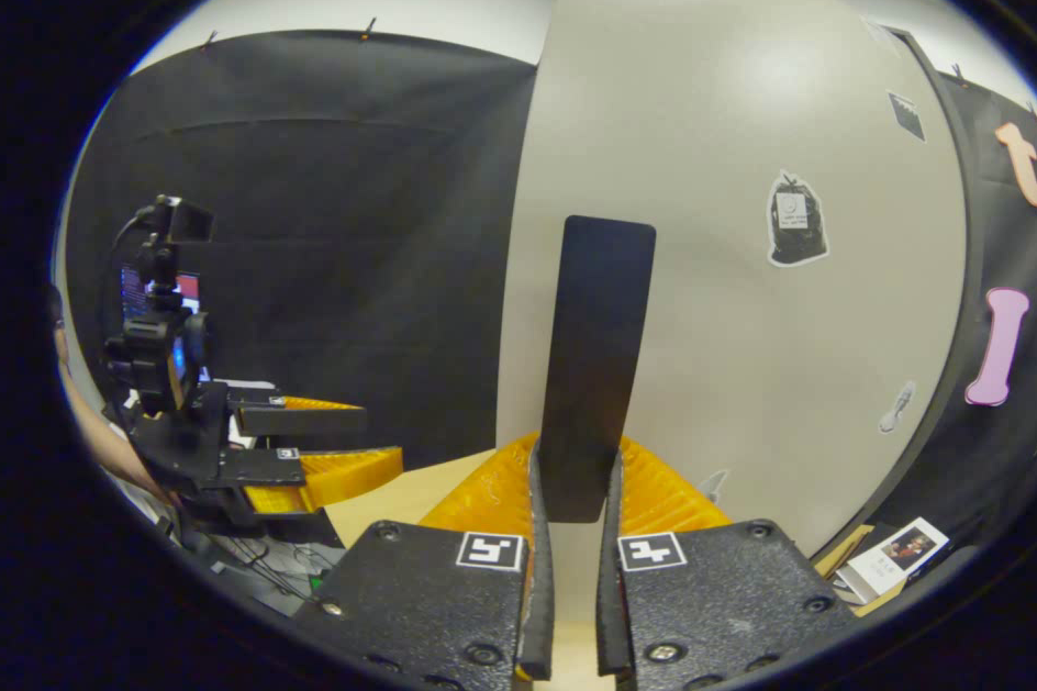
Q: Does the door handle measure less than 1 cm from side to side? Write 1 for yes and 0 for no.
A: 0
Q: Estimate the distance from the camera to the door handle. Roughly is fine.
A: 12 cm.
